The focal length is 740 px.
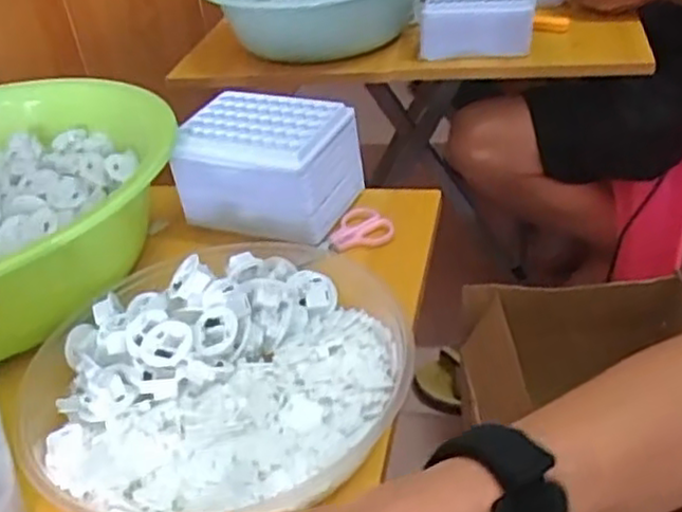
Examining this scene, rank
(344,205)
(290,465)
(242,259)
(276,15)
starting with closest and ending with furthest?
1. (290,465)
2. (242,259)
3. (344,205)
4. (276,15)

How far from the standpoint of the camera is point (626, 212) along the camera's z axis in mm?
1007

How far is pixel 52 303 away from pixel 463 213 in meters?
0.724

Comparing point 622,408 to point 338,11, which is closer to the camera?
point 622,408

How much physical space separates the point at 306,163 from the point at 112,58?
2.766 feet

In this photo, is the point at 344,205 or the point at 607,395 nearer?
the point at 607,395

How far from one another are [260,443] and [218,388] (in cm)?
5.1

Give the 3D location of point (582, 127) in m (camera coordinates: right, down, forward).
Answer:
(0.309, -0.165, 0.943)

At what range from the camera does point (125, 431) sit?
425mm

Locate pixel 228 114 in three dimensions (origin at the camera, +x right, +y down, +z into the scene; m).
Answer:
(-0.093, -0.117, 0.607)

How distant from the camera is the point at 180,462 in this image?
15.70 inches

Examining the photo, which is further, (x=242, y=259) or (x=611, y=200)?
(x=611, y=200)

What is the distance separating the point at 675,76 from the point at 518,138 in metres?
0.209

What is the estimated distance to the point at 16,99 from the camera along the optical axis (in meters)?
0.678

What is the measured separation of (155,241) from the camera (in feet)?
2.066

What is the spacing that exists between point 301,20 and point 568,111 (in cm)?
35.3

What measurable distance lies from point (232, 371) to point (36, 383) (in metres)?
0.133

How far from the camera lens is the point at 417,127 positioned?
1.125 meters

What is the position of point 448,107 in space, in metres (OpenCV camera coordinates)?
(0.161, -0.222, 1.094)

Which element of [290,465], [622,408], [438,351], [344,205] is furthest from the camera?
[438,351]

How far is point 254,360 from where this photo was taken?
485 millimetres

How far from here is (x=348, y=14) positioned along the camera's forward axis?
874 millimetres

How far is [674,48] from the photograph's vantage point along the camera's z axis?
0.909m
